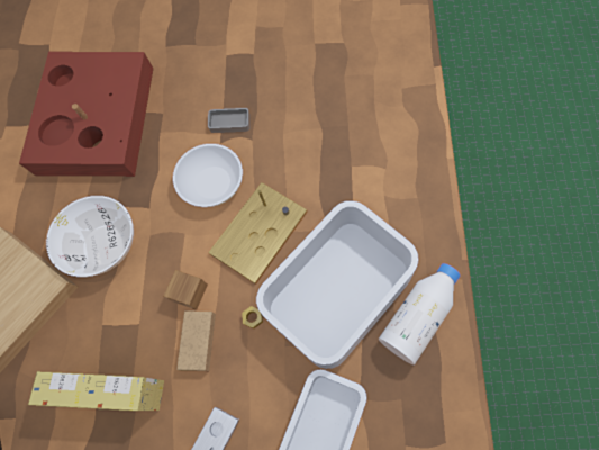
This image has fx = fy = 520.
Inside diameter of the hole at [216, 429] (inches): 0.7
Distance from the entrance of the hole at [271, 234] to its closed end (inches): 0.3
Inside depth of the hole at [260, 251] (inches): 0.2
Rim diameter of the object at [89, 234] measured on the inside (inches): 4.5
